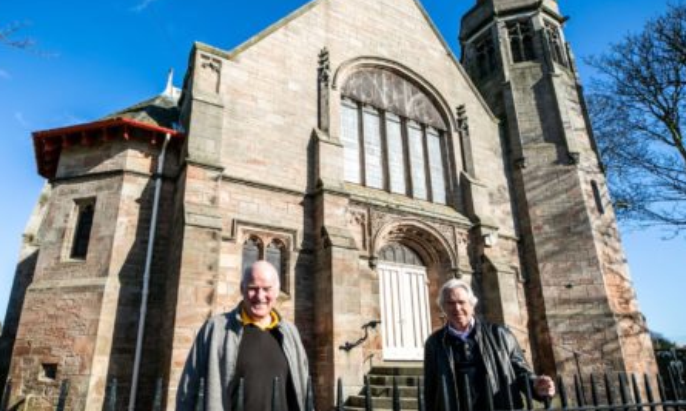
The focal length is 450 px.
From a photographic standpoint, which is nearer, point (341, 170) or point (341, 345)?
point (341, 345)

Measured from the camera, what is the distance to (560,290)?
42.6 feet

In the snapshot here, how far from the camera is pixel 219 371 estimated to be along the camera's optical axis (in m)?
2.59

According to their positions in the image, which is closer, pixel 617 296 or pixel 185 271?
pixel 185 271

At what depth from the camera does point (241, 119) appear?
1067cm

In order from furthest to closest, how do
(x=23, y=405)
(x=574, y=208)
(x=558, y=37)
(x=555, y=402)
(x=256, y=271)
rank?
(x=558, y=37) > (x=574, y=208) > (x=555, y=402) > (x=23, y=405) > (x=256, y=271)

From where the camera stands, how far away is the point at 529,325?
13.1 metres

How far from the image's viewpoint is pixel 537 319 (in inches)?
513

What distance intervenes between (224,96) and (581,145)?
11116mm

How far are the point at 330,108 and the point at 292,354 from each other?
9.81 m

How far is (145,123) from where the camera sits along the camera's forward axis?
1003cm

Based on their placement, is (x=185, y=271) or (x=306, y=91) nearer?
(x=185, y=271)

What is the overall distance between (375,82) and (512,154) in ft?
16.7

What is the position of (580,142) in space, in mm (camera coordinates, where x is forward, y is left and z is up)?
(14807, -7365, 1984)

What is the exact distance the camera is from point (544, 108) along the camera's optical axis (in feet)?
50.3

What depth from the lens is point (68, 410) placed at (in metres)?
7.94

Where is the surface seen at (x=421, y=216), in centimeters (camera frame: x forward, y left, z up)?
(1212, -204, -28)

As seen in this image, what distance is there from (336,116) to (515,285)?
21.6 feet

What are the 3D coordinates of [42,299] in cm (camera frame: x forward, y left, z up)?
(880, 619, -193)

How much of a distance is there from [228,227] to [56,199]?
13.8 feet

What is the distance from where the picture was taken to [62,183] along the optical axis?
10.1 m

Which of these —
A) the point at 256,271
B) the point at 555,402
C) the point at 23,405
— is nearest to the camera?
the point at 256,271

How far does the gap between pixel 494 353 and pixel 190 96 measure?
9.17 m
